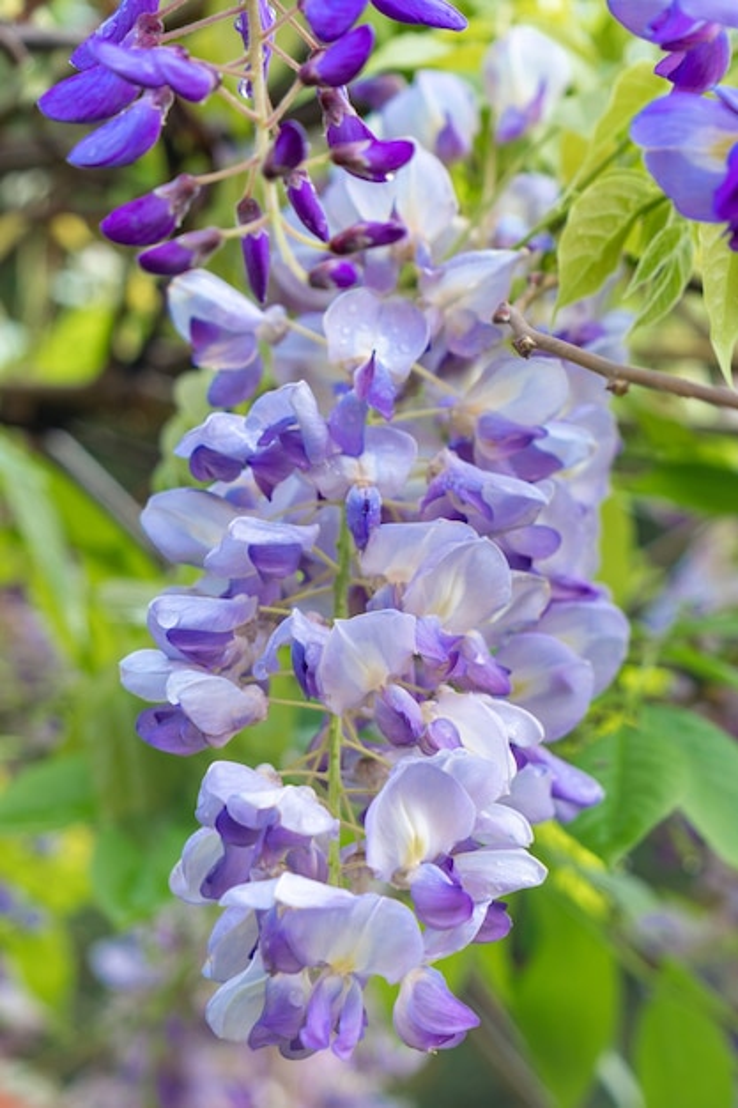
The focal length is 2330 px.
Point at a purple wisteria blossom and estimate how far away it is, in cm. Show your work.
Position in the image: (524, 80)
Edge pixels: (510, 140), (537, 29)
Span in pixels = sqrt((537 - 510)^2 + (140 - 29)^2) = 114 px
Physical span ≈ 2.4 cm
Distance = focal length * physical span / span in pixels = 2330 * 2.4 / 114 = 49.1 cm
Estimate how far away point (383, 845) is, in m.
0.330
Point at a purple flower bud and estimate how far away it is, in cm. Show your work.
Position in the image: (160, 68)
Edge pixels: (92, 50), (216, 84)
Span in pixels = sqrt((216 - 92)^2 + (84 - 50)^2) = 129 px
Physical span ≈ 1.8 cm
Distance = focal length * physical span / span in pixels = 2330 * 1.8 / 129 = 32.5 cm
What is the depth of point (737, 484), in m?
0.607
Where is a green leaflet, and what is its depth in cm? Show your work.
Position in the image: (629, 788)
Edge pixels: (602, 857), (657, 721)
Span in pixels = sqrt((657 - 602)^2 + (857 - 721)^2) = 147 px
Physical span ≈ 2.8 cm
Distance = focal length * physical span / span in pixels = 2330 * 2.8 / 147 = 44.4 cm
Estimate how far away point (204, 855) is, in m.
0.346
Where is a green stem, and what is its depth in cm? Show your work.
Position in the image: (338, 721)
Edge pixels: (331, 884), (342, 512)
Span in pixels = sqrt((342 - 331)^2 + (884 - 512)^2) = 372 px
Physical span ≈ 5.5 cm
Distance = focal length * physical span / span in pixels = 2330 * 5.5 / 372 = 34.4 cm
